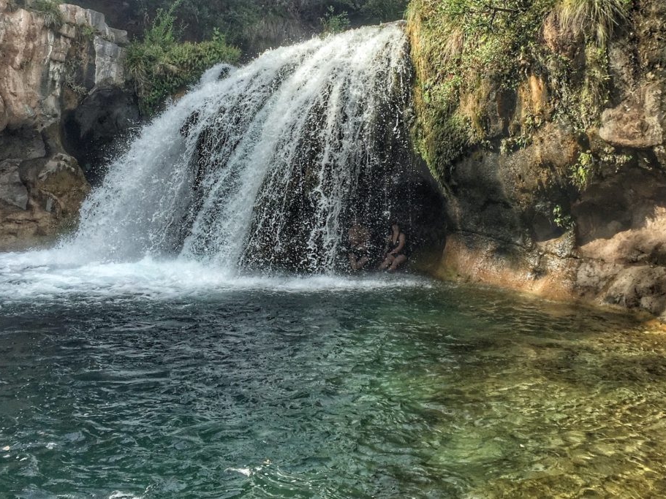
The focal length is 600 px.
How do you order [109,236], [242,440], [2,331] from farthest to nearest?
[109,236] → [2,331] → [242,440]

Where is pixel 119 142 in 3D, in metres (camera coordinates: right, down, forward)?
(-4.89, -2.46, 13.77)

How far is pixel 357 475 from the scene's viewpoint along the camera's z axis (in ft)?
12.1

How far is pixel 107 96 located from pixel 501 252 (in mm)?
9600

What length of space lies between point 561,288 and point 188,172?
24.4ft

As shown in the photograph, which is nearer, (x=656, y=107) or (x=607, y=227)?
(x=656, y=107)

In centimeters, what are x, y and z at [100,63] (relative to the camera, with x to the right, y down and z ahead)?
(-510, -409, 1320)

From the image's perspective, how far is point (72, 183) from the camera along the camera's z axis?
13.0 m

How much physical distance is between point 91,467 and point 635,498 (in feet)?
10.5

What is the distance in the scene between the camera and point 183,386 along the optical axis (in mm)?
5034

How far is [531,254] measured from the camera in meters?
8.90

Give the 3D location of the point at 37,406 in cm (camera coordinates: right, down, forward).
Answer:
(-225, 120, 458)

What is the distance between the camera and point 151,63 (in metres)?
13.9

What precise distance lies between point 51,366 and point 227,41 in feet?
46.8

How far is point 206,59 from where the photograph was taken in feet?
47.7

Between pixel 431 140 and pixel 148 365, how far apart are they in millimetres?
5794

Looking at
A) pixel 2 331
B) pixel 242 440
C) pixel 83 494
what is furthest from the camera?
pixel 2 331

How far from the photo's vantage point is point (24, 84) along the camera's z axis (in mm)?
12055

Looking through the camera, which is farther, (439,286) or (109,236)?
(109,236)

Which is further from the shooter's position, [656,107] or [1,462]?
[656,107]

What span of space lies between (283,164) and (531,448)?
7.40 m

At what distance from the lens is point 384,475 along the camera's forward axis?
12.0 feet

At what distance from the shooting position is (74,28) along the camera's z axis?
41.6ft
